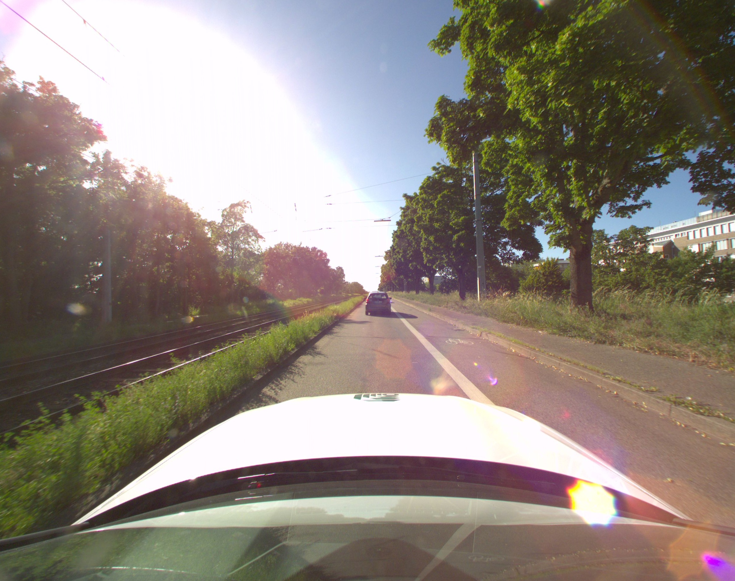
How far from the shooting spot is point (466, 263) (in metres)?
25.3

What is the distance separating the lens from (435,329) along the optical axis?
10623 millimetres

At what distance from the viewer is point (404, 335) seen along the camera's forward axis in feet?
30.6

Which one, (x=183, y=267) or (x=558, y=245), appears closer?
(x=558, y=245)

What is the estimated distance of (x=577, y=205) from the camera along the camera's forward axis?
8.37 meters

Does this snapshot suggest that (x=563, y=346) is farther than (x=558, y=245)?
No

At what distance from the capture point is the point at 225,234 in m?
27.7

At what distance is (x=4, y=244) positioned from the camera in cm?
1275

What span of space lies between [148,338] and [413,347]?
33.8 ft

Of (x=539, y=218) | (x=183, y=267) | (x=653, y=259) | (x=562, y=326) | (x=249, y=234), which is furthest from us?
(x=653, y=259)

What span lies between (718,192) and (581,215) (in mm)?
4154

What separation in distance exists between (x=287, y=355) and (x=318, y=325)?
13.1 ft

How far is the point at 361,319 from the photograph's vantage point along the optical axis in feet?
47.6

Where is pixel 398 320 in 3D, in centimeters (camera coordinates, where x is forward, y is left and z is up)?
(1385, -132, -157)

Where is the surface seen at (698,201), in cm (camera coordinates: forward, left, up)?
(821, -972, 258)

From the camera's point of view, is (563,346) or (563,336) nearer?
(563,346)

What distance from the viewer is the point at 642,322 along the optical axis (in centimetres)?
691

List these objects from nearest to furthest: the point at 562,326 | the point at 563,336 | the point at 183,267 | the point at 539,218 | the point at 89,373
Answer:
the point at 89,373 → the point at 563,336 → the point at 562,326 → the point at 539,218 → the point at 183,267

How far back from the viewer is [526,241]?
723 inches

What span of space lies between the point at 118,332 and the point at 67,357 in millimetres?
3116

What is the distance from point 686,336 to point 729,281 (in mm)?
64216

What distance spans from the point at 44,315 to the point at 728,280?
282 feet

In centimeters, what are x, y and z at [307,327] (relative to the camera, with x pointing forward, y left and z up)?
(932, 221, -130)
